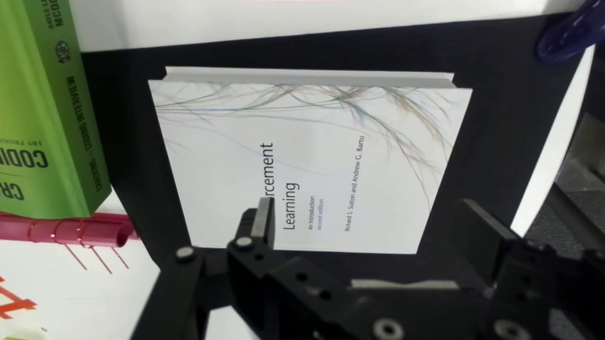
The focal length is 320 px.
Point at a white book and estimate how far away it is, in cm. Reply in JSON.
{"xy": [312, 165], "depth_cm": 27.8}
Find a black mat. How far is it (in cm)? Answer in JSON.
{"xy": [501, 141], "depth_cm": 30.0}
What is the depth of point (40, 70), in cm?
23.5
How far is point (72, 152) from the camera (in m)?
0.28
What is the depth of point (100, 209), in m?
0.38
